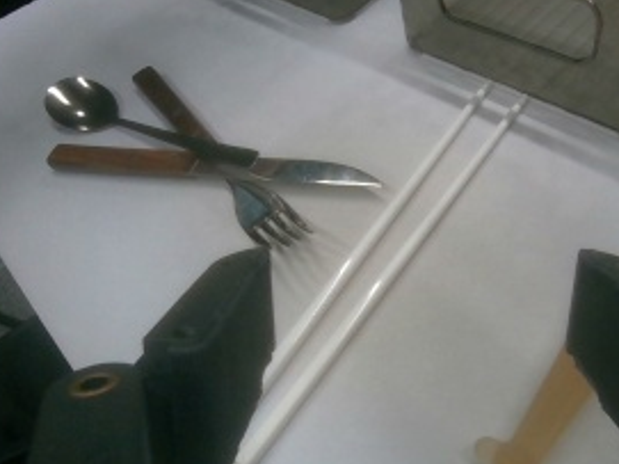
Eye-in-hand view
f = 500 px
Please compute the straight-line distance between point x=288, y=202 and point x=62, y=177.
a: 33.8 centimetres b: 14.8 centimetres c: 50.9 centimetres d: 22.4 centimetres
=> b
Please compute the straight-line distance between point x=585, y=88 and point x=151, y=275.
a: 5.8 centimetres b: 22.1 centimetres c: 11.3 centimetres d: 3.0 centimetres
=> b
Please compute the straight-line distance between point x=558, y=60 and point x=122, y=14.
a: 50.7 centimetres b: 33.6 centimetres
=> b
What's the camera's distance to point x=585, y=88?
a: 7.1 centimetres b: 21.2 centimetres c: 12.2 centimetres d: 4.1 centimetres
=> b
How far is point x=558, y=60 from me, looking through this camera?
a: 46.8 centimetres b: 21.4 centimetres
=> b
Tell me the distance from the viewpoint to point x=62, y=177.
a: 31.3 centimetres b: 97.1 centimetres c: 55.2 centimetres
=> a
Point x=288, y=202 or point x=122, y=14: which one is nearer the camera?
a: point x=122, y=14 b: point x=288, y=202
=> b
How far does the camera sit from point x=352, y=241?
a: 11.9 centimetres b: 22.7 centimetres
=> b
